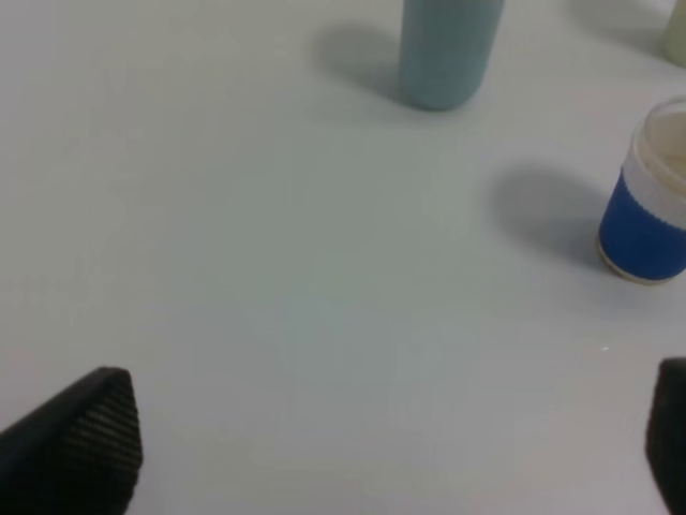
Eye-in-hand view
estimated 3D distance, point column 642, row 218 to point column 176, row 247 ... 25.3 centimeters.
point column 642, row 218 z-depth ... 32.9 centimeters.
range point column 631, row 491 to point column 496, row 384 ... 7.6 centimeters.
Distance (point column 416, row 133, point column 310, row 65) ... 10.4 centimeters.
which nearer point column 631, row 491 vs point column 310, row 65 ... Point column 631, row 491.
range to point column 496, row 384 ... 33.2 centimeters.
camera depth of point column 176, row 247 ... 37.8 centimeters.
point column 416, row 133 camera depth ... 44.7 centimeters.
